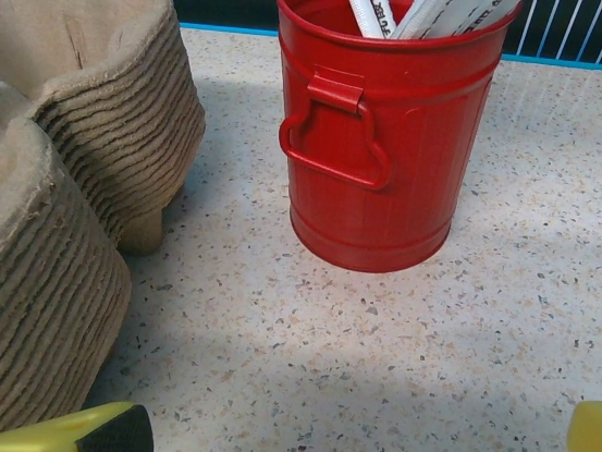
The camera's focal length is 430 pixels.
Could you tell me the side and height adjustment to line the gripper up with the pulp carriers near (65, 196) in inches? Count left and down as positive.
[3.1, -1.5]

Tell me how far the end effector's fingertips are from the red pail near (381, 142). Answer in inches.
4.0

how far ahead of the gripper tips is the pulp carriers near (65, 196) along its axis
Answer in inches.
1.7

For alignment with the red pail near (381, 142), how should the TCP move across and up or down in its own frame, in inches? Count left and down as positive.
[-0.4, -1.7]

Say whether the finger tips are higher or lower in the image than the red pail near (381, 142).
lower

